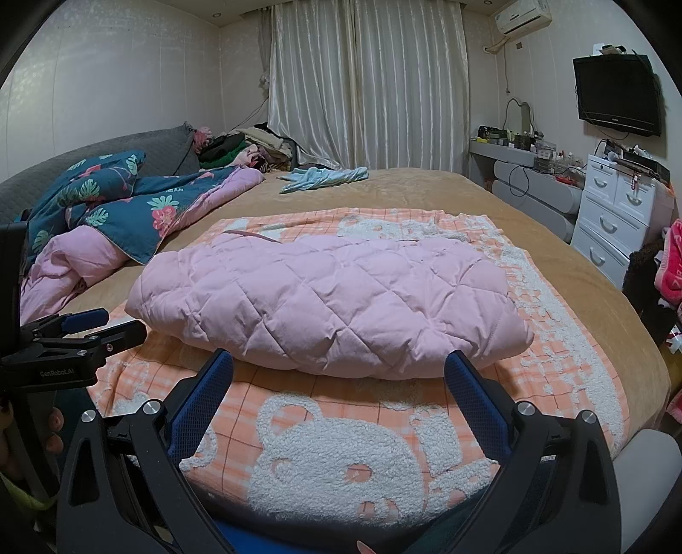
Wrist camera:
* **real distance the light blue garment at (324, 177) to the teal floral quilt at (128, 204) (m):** 0.97
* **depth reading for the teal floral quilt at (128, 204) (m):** 0.72
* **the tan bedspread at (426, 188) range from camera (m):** 1.19
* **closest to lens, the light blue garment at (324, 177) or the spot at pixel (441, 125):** light blue garment at (324, 177)
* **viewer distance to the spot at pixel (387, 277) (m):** 0.33
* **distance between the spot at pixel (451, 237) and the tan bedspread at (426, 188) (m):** 0.68
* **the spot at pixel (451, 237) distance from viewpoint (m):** 0.63
